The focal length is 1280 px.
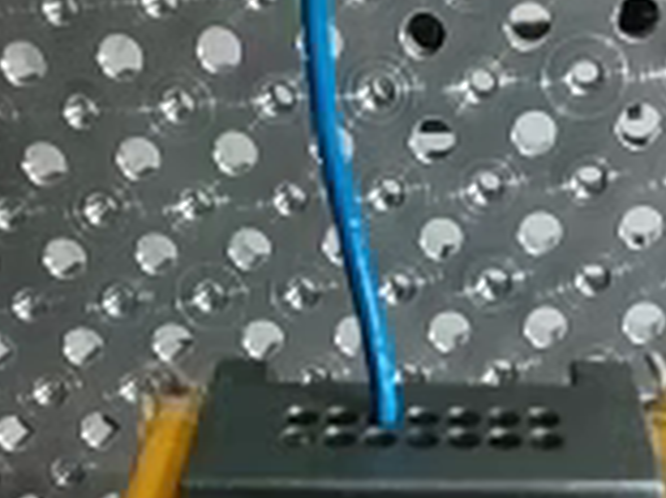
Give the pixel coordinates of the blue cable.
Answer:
(333,113)

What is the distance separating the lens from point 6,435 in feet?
0.97

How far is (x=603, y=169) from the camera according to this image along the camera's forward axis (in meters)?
0.25

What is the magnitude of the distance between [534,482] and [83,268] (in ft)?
0.57

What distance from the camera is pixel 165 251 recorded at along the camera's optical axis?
0.27 m

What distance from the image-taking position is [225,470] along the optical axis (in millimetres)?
125

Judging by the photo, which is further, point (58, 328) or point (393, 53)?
point (58, 328)

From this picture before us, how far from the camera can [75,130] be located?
269 millimetres

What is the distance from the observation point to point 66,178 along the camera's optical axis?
0.27 metres

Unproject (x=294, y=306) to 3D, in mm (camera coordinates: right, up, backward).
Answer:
(-8, -12, -272)

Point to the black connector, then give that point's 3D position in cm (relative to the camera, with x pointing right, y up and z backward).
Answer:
(406, 470), at (0.7, -2.1, -12.3)

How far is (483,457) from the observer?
0.12 meters

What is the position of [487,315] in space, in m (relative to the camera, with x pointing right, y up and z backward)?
(0.032, -0.014, -0.265)

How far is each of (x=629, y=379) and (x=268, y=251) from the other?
141mm

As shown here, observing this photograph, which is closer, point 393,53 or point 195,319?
point 393,53

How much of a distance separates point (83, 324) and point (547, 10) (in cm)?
11.8

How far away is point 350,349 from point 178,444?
0.14 meters

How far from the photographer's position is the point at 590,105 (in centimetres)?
24.7
